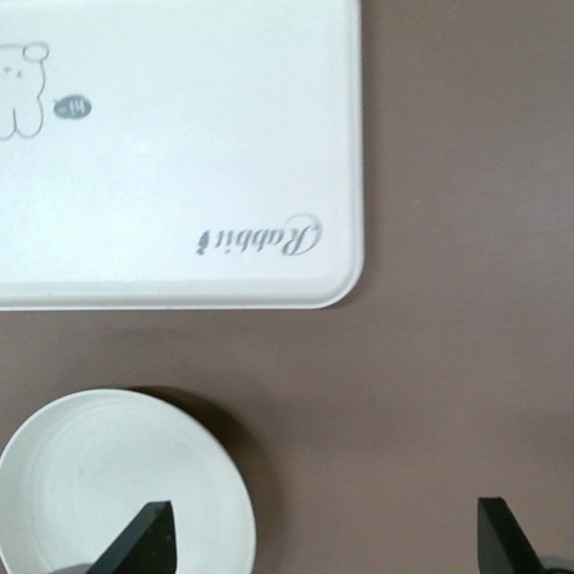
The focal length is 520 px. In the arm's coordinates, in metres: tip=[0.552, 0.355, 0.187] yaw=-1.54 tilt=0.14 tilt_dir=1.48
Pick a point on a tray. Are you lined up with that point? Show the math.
Tray: pixel (152, 154)
Where the gripper would land: (381, 381)
Gap right in the picture: about -0.154 m
Gap up in the picture: about 0.156 m
Picture right, in the arm's axes = (cos(yaw), sin(yaw)) = (cos(-1.54), sin(-1.54)) = (0.031, -1.000)
Picture up, in the arm's axes = (-sin(yaw), cos(yaw)) = (1.000, 0.031)
Move = gap right * picture right + gap up * picture up = -0.154 * (0.031, -1.000) + 0.156 * (1.000, 0.031) = (0.151, 0.159) m
New position = tip + move = (0.552, 0.355) + (0.151, 0.159) = (0.703, 0.514) m
Distance to move = sqrt(0.151^2 + 0.159^2) = 0.219 m
Lined up (within 0.02 m)? 0.219 >= 0.02, so no
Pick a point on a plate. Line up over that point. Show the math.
Plate: pixel (106, 498)
Where the gripper would land: (381, 381)
Gap right in the picture: about -0.205 m
Gap up in the picture: about -0.092 m
Picture right, in the arm's axes = (cos(yaw), sin(yaw)) = (cos(-1.54), sin(-1.54)) = (0.031, -1.000)
Picture up, in the arm's axes = (-sin(yaw), cos(yaw)) = (1.000, 0.031)
Move = gap right * picture right + gap up * picture up = -0.205 * (0.031, -1.000) + (-0.092) * (1.000, 0.031) = (-0.098, 0.202) m
New position = tip + move = (0.552, 0.355) + (-0.098, 0.202) = (0.454, 0.557) m
Distance to move = sqrt((-0.098)^2 + 0.202^2) = 0.225 m
Lined up already (within 0.02 m)? 0.225 >= 0.02, so no
